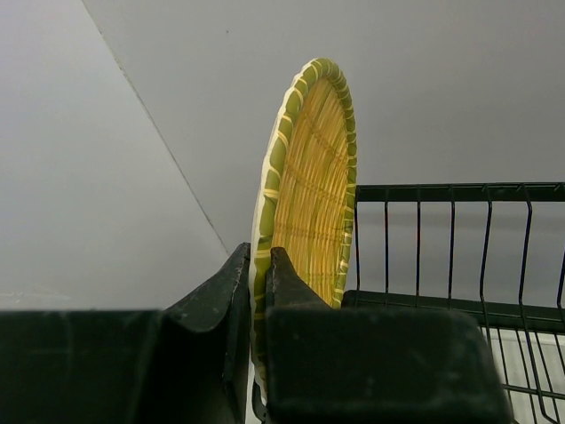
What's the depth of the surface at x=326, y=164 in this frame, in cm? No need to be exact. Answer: About 20 cm.
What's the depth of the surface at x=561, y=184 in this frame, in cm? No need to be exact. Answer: About 23 cm.
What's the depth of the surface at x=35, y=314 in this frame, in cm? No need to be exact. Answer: About 3 cm.
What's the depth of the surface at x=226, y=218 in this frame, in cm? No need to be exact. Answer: About 42 cm.
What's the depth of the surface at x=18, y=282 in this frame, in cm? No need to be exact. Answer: About 22 cm.
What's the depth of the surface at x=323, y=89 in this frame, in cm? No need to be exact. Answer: About 16 cm.
